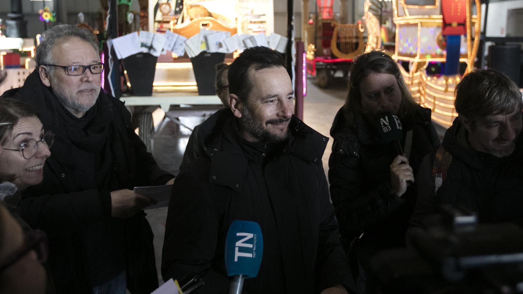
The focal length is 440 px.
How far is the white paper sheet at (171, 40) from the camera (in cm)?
439.8
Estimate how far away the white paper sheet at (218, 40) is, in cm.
441.0
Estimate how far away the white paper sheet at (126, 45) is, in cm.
425.4
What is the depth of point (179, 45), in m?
4.438
